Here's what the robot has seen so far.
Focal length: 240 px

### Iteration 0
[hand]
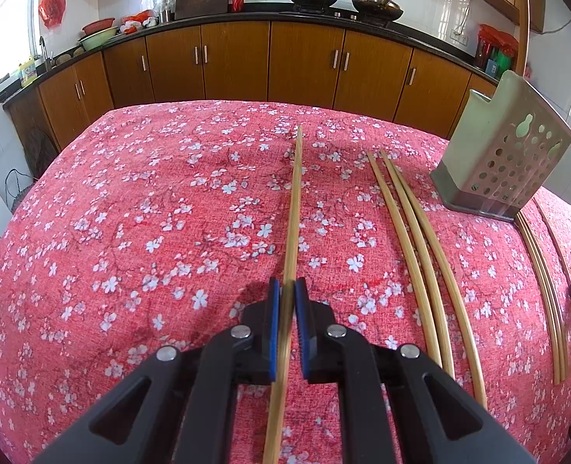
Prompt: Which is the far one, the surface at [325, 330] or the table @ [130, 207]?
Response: table @ [130, 207]

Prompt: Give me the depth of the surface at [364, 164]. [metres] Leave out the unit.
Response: 0.208


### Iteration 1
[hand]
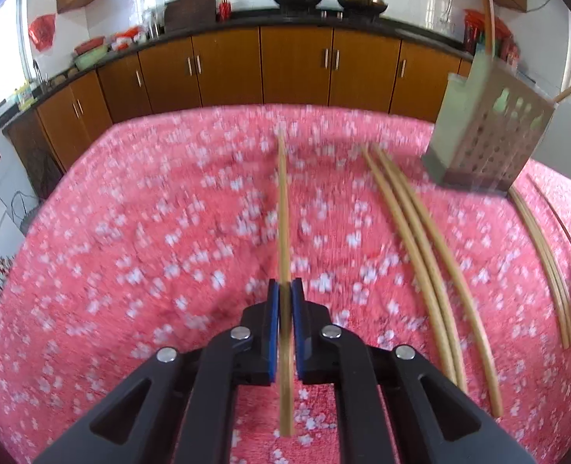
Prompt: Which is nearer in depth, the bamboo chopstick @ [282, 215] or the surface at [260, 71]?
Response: bamboo chopstick @ [282, 215]

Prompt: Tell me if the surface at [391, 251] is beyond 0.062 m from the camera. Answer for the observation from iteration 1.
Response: yes

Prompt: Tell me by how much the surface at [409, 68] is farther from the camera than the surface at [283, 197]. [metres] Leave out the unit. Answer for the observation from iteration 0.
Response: 0.766

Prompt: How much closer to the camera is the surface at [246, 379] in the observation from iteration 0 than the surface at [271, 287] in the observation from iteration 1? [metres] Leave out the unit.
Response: 0.045

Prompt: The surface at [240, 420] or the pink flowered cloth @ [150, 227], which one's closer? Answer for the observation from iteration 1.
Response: surface at [240, 420]

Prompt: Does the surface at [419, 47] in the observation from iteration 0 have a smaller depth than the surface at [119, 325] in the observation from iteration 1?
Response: no

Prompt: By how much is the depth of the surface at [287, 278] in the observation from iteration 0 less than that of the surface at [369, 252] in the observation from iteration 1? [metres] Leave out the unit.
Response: 0.025

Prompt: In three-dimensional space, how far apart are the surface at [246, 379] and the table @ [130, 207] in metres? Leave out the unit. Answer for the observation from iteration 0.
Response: 0.154

